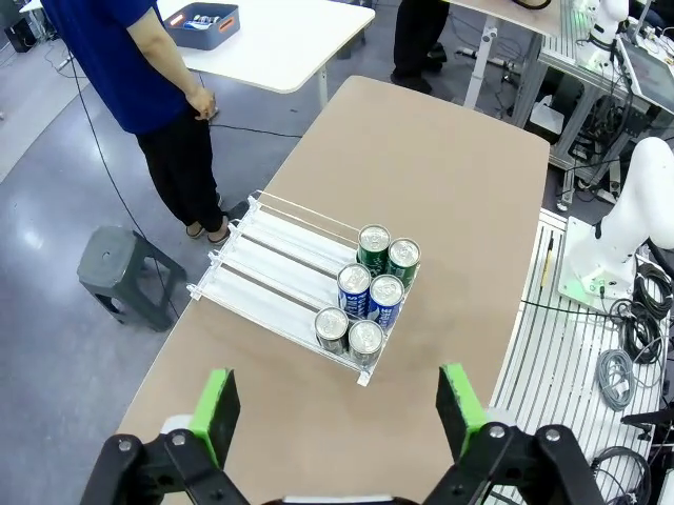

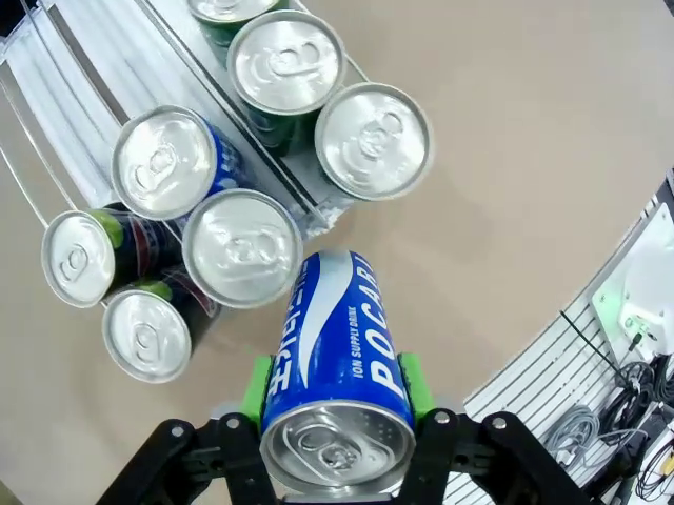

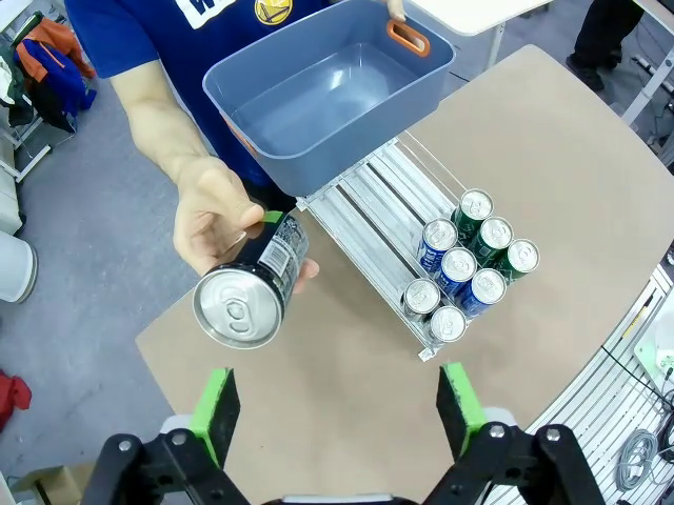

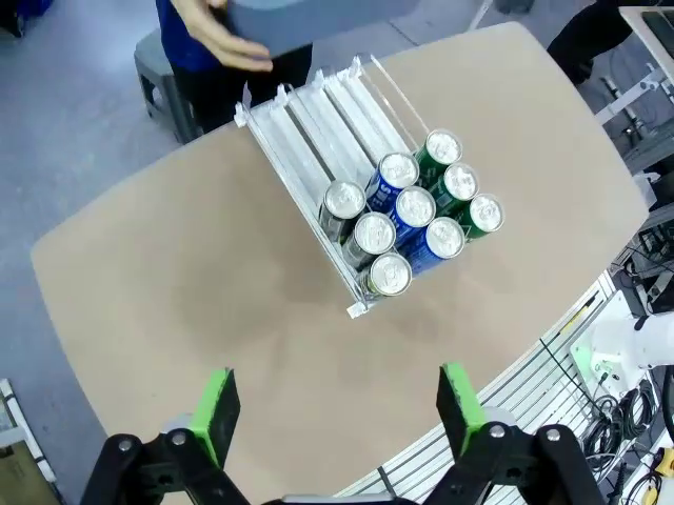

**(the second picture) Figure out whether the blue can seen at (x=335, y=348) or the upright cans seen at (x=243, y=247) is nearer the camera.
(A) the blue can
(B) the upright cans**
(A)

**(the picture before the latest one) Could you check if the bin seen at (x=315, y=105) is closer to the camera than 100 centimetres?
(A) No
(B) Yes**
(B)

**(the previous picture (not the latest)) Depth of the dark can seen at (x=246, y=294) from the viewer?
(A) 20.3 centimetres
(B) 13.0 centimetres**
(A)

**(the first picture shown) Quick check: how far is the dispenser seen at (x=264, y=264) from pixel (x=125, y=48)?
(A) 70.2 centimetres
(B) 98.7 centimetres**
(A)

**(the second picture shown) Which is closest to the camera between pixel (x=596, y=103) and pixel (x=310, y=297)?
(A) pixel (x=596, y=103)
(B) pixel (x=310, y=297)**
(B)

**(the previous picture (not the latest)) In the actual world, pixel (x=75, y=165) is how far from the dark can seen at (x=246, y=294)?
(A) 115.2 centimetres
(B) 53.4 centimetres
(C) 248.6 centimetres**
(C)

